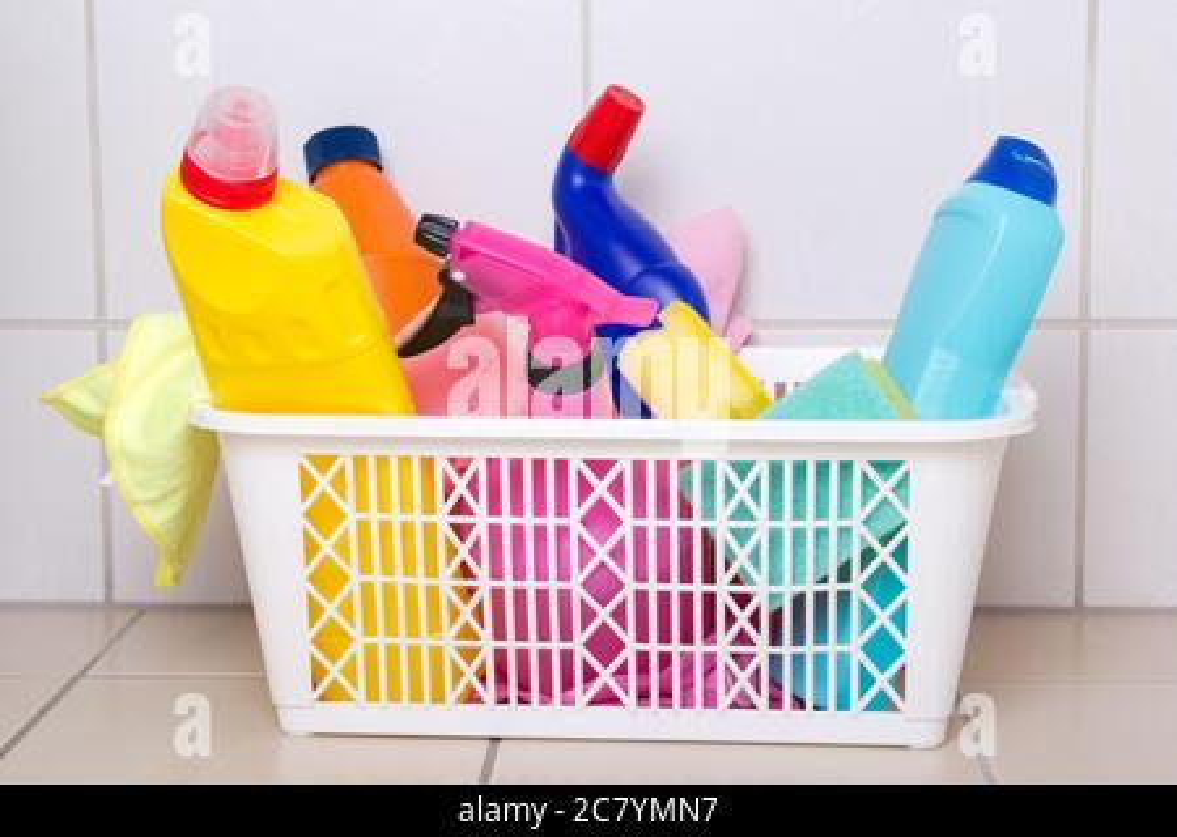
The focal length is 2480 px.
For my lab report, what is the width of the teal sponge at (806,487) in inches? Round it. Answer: 3 in
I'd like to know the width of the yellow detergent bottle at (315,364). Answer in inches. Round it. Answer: 3 in
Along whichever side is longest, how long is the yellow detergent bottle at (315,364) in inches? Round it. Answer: 11 in
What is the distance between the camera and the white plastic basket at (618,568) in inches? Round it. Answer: 42 in
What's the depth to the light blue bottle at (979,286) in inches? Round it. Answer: 41 in
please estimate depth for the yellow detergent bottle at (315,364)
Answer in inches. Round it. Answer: 41 in
